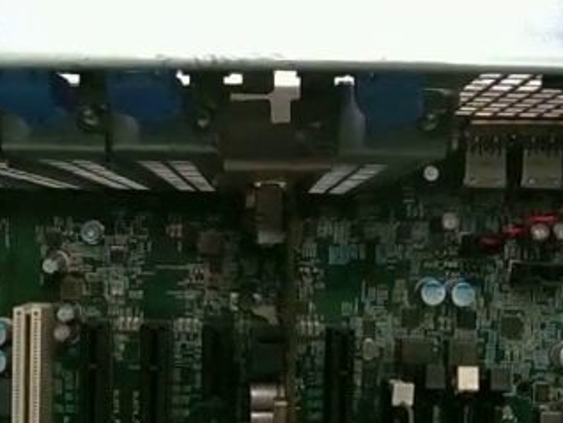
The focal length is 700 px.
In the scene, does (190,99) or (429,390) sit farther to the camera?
(429,390)

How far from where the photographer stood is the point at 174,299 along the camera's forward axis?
0.234m

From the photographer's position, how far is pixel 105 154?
133mm

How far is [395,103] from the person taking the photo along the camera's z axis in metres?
0.120

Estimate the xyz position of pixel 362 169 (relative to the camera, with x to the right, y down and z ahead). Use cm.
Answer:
(1.7, -0.9, 15.2)

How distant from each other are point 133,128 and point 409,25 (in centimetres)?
5.9

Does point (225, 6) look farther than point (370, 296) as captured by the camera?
No

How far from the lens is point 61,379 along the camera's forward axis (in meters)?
0.231

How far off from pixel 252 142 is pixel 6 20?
4.9 cm

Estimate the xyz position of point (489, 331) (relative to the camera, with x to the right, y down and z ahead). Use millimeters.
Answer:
(70, 41, 236)

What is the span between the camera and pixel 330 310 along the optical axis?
0.772 feet

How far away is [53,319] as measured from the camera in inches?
9.02

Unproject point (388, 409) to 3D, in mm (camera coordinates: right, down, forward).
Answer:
(36, 66, 231)

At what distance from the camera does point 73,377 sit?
23.1 centimetres

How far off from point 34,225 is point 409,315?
13.1cm

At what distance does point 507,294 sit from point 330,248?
0.062m

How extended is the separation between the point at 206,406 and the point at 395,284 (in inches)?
3.00

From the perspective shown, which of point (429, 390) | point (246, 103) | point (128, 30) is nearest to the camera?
point (128, 30)

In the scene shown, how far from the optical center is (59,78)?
11.6 cm

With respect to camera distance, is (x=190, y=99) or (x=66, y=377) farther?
(x=66, y=377)

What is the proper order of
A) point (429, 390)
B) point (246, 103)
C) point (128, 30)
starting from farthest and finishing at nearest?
point (429, 390) → point (246, 103) → point (128, 30)

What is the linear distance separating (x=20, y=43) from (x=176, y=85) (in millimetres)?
35

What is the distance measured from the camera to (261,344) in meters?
0.229
